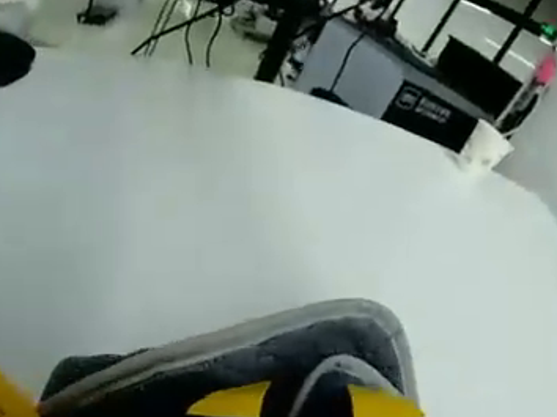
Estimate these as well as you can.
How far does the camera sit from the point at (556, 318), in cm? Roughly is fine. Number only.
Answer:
27
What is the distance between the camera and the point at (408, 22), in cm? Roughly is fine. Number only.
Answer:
393
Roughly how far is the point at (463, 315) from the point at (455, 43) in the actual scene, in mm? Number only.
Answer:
3825
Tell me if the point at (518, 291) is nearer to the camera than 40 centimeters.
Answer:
Yes
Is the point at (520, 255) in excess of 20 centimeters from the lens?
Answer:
Yes
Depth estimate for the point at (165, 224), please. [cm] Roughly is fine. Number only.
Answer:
16
